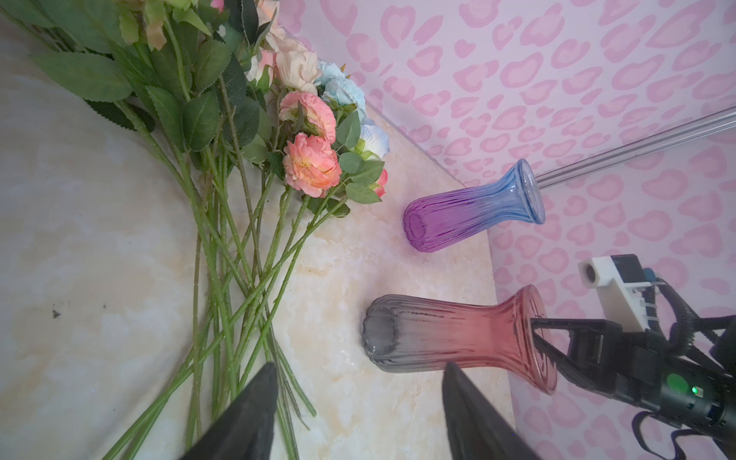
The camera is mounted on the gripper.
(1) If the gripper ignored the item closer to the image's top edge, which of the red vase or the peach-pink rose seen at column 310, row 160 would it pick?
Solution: the red vase
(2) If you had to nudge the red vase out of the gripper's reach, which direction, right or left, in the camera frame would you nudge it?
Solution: right
